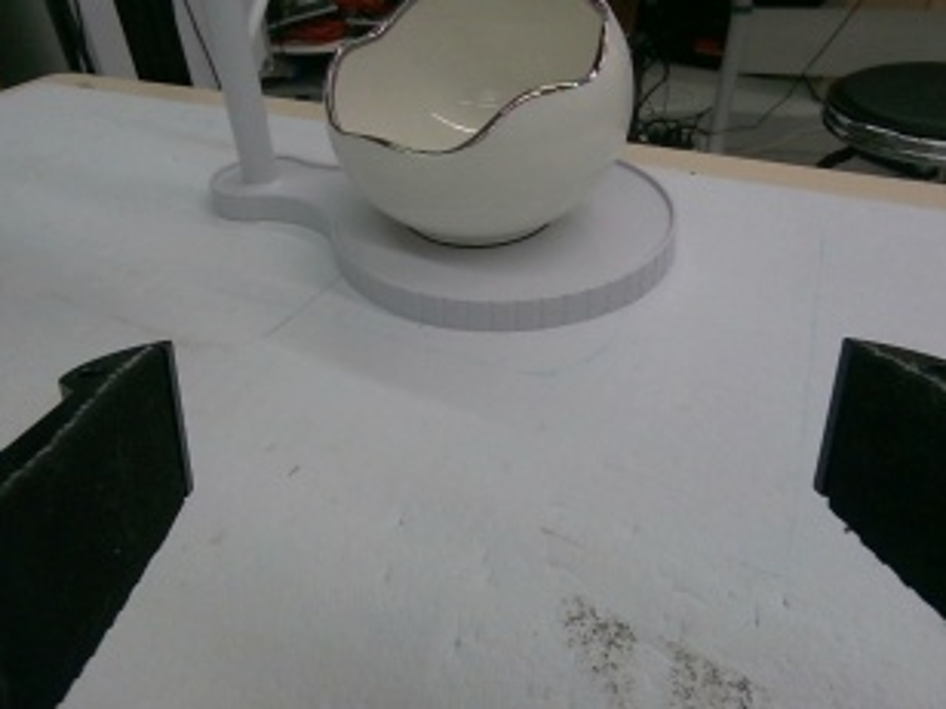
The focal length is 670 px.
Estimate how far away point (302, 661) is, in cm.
17.1
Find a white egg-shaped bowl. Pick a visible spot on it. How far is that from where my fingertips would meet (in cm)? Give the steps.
Where the fingertips would meet: at (482, 378), depth ≈ 11.2 cm
White egg-shaped bowl: at (480, 90), depth ≈ 32.9 cm
Forward = object depth − fingertip depth = 32.9 − 11.2 = 21.7 cm
Right of the fingertips ≈ 1.6 cm
Down from the fingertips ≈ -12.9 cm
Total distance = √(forward² + right² + down²) = √(21.7² + 1.6² + (-12.9)²) = 25.3 cm
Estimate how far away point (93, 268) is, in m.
0.34
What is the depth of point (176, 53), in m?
1.44
